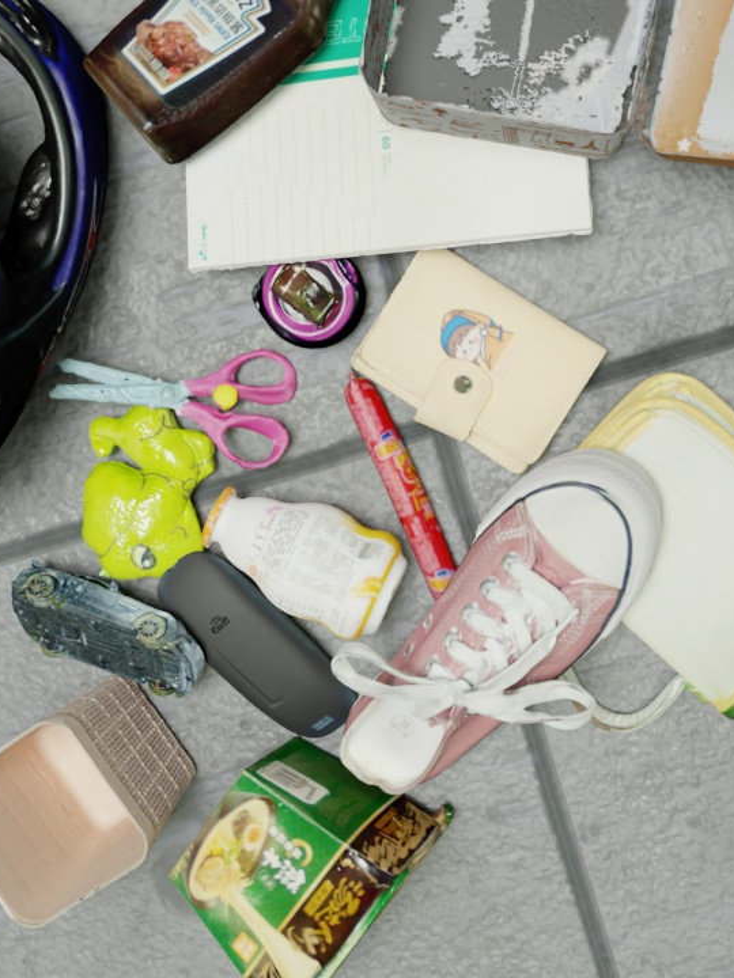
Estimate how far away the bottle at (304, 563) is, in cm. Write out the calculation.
Edge pixels: (208, 513), (391, 601)
True size across the view ≈ 11.1 cm
Size in the image = √((391 - 208)² + (601 - 513)²) = 203 px
Focal length ≈ 1250 px
Distance from the camera = focal length · true size / size in the image = 1250 · 11.1 / 203 = 68.3 cm
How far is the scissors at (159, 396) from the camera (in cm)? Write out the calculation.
Edge pixels: (62, 360), (289, 444)
True size across the view ≈ 13.2 cm
Size in the image = √((289 - 62)² + (444 - 360)²) = 242 px
Distance from the camera = focal length · true size / size in the image = 1250 · 13.2 / 242 = 68.2 cm
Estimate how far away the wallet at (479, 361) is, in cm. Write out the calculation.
Edge pixels: (385, 304), (565, 418)
True size across the view ≈ 11.5 cm
Size in the image = √((565 - 385)² + (418 - 304)²) = 213 px
Distance from the camera = focal length · true size / size in the image = 1250 · 11.5 / 213 = 67.5 cm
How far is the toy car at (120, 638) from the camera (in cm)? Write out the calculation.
Edge pixels: (11, 593), (206, 663)
True size across the view ≈ 11.6 cm
Size in the image = √((206 - 11)² + (663 - 593)²) = 207 px
Distance from the camera = focal length · true size / size in the image = 1250 · 11.6 / 207 = 70.0 cm
